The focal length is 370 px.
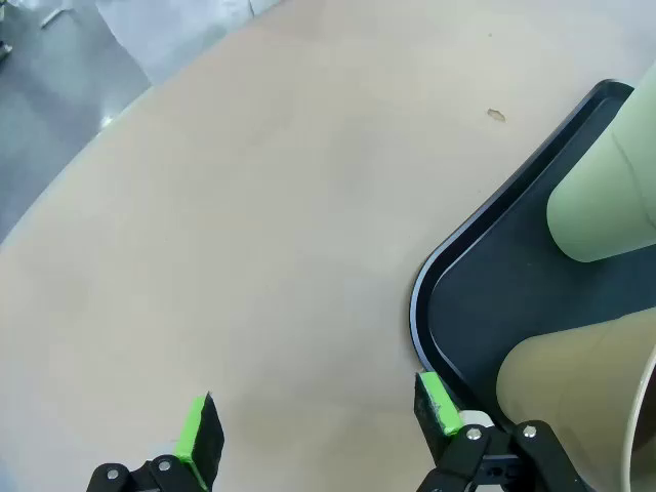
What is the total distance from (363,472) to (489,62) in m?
0.336

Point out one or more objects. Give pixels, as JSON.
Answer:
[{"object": "tan cup", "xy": [584, 394]}]

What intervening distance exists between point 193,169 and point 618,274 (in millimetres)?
344

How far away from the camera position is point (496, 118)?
0.259 m

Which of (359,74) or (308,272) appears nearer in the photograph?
(308,272)

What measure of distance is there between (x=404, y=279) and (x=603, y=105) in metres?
0.251

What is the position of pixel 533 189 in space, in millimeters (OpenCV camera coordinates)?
(153, -44, 242)

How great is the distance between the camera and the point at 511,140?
254 mm

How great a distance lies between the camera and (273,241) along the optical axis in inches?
10.14

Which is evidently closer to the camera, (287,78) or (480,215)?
(480,215)

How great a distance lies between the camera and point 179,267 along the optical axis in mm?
261

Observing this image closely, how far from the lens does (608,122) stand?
244 millimetres

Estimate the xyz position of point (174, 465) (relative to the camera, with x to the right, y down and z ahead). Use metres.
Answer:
(-0.040, 0.057, 0.080)

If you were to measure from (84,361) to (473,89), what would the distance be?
39.1 centimetres

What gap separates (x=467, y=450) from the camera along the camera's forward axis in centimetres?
8.1

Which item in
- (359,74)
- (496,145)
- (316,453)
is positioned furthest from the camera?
(359,74)

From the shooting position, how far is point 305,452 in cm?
22.8

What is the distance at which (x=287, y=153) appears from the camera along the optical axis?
0.269 meters
